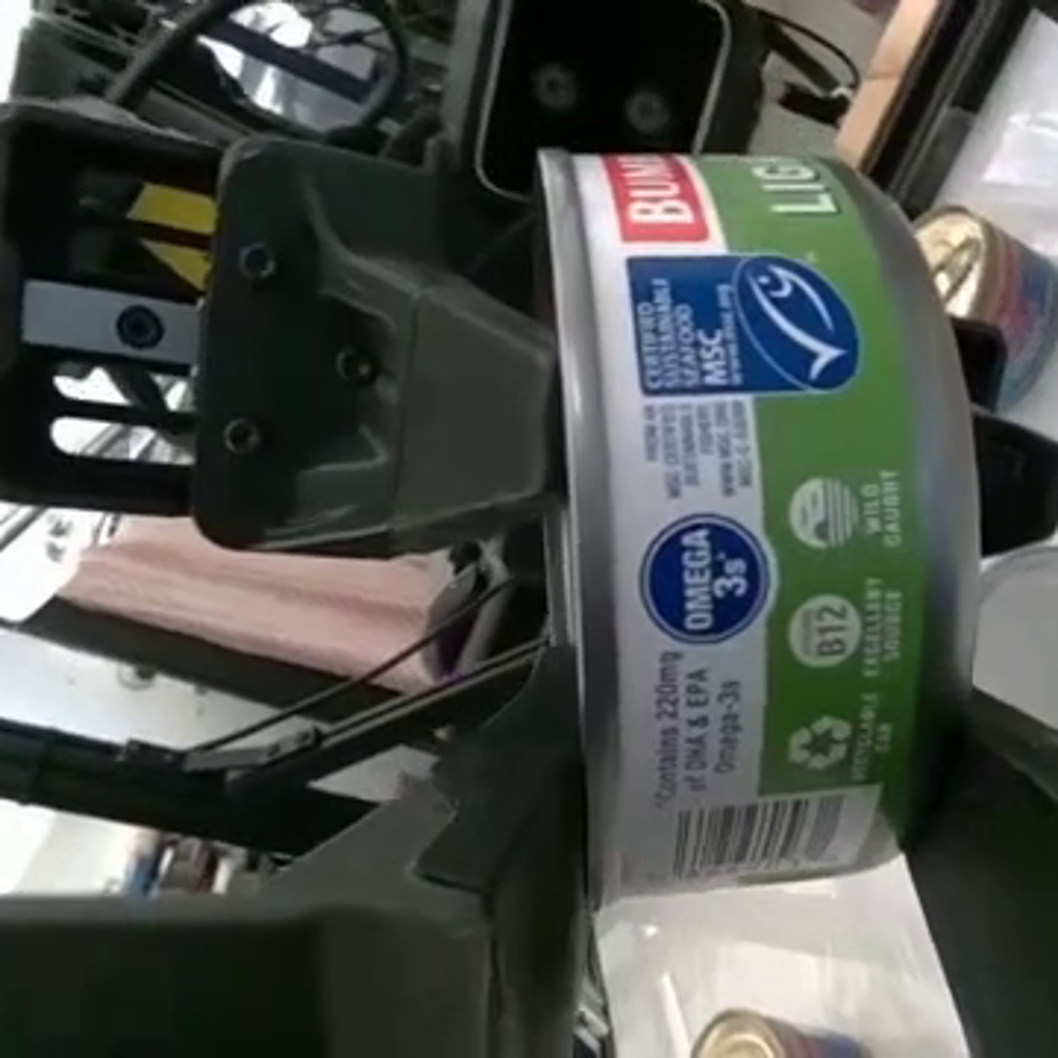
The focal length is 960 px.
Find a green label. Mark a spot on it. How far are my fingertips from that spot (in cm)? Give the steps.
Where the fingertips would meet: pixel (747, 699), depth ≈ 10.9 cm
Green label: pixel (750, 504), depth ≈ 8.4 cm
Forward = object depth - fingertip depth = 8.4 - 10.9 = -2.5 cm
Right of the fingertips ≈ -0.2 cm
Down from the fingertips ≈ -2.1 cm
Straight-line distance = √(forward² + right² + down²) = √((-2.5)² + (-0.2)² + (-2.1)²) = 3.3 cm
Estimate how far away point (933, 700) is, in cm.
8.9
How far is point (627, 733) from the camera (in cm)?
8.7
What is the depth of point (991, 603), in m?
0.31
